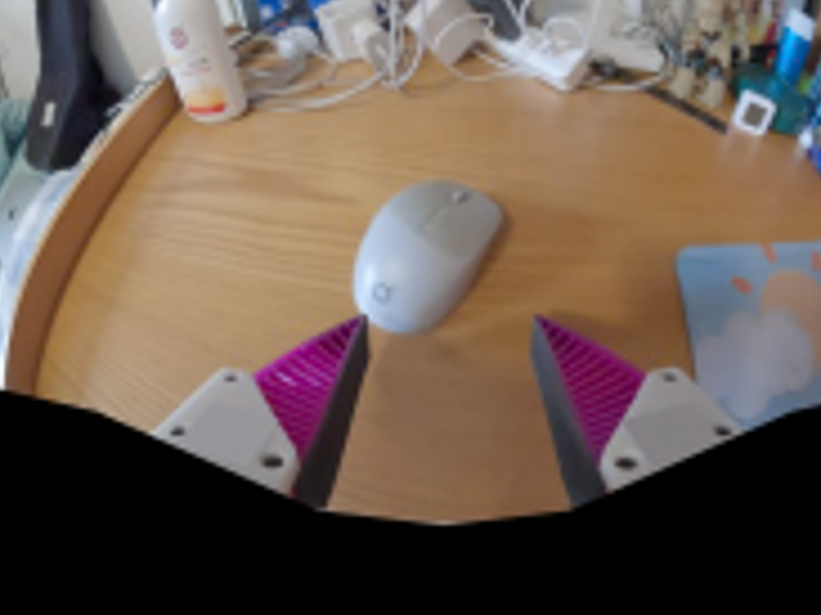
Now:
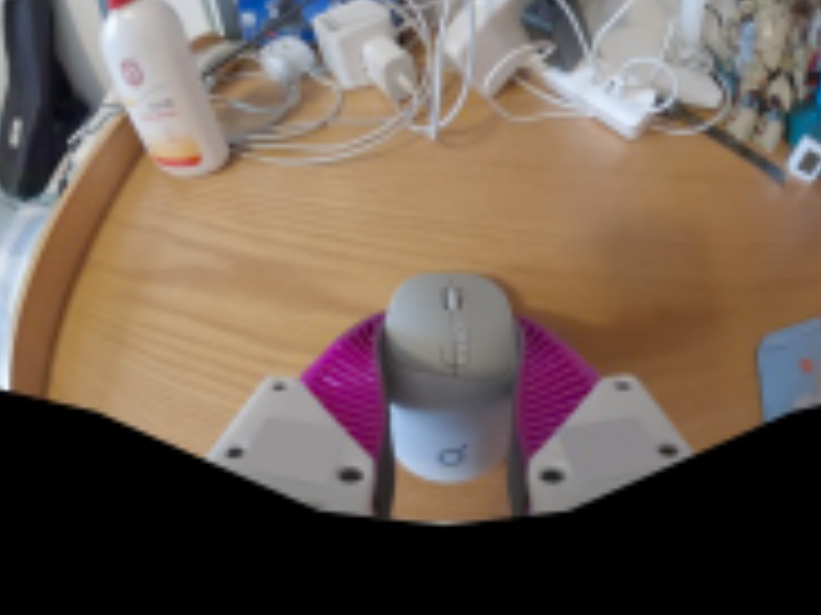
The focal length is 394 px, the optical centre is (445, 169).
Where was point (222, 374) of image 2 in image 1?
[222, 245]
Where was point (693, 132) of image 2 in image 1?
[629, 88]
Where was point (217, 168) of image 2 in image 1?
[237, 115]
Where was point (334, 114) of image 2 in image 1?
[329, 78]
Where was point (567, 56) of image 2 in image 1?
[507, 27]
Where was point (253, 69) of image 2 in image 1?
[270, 51]
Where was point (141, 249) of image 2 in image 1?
[172, 172]
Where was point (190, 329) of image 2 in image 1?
[204, 219]
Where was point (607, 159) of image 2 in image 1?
[542, 106]
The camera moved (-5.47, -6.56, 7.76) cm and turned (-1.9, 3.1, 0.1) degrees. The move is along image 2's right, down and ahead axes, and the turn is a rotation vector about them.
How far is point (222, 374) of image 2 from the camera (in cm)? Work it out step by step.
In image 1: (222, 245)
Lens distortion: too large to triangulate
Depth ≈ 16.9 cm
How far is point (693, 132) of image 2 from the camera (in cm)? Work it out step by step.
In image 1: (629, 88)
Lens distortion: too large to triangulate
Depth ≈ 31.8 cm
